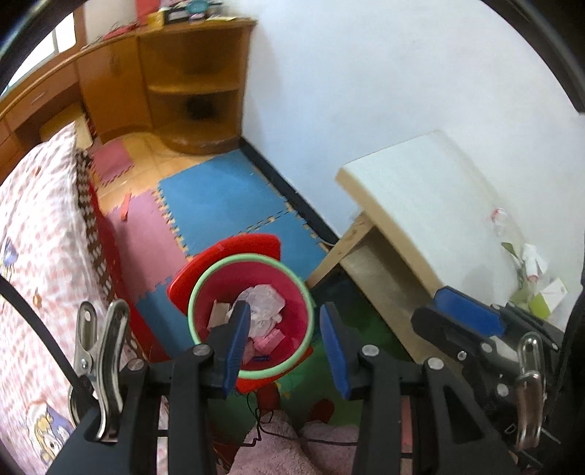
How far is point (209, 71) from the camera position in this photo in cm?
91.3

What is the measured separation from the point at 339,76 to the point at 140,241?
3.514 feet

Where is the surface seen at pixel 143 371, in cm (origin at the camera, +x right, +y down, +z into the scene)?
(-5.0, 4.4, 6.0)

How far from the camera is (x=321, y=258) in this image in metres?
1.058

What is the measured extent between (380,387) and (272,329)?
57.2cm

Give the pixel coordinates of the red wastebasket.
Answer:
(252, 311)

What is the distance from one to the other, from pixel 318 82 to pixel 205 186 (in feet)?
2.584

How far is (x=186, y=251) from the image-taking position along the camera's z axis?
0.951 meters

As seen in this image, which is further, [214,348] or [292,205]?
[292,205]

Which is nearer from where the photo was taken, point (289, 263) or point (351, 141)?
point (351, 141)

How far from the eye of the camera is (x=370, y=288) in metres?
0.364

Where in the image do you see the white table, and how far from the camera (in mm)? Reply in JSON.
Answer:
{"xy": [431, 204], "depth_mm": 242}

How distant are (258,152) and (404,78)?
885mm

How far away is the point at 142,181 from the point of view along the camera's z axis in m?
1.074

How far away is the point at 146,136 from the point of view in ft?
4.035

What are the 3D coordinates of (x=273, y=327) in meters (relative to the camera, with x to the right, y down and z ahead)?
(-0.025, 0.217, 0.592)

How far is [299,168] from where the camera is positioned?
3.101ft

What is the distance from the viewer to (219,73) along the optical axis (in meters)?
0.897

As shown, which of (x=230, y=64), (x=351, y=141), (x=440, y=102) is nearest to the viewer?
(x=440, y=102)
